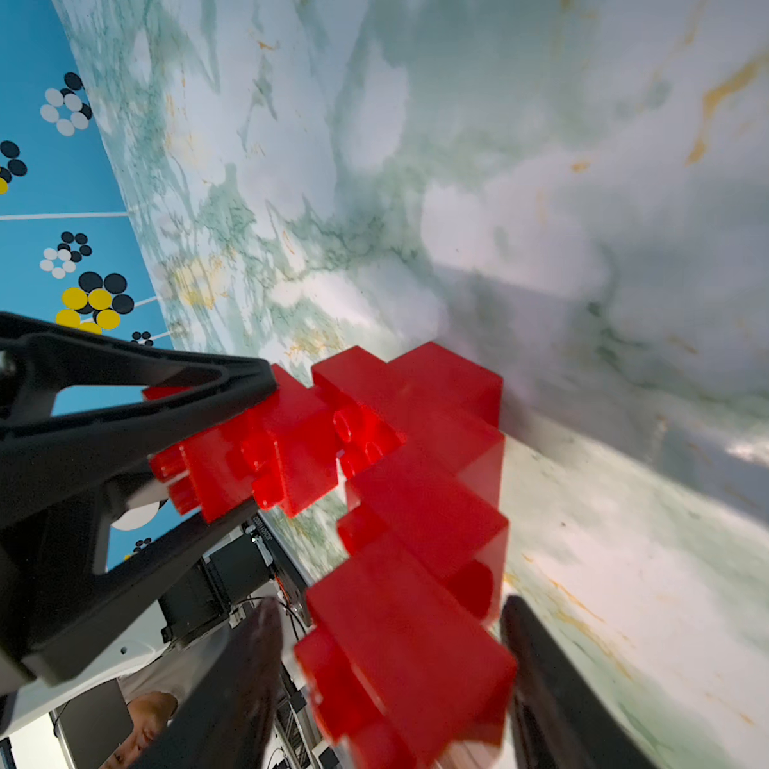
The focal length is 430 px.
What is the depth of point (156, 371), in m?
0.131
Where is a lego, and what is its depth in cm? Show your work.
Position in the image: (409, 500)
Opposite edges: (348, 480), (504, 563)
Span in the image = sqrt((504 - 348)**2 + (563 - 480)**2) = 177 px
True span ~ 3.6 cm
Distance = focal length * true span / span in the image = 430 * 3.6 / 177 = 8.7 cm
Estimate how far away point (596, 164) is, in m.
0.084
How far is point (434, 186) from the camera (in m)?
0.118
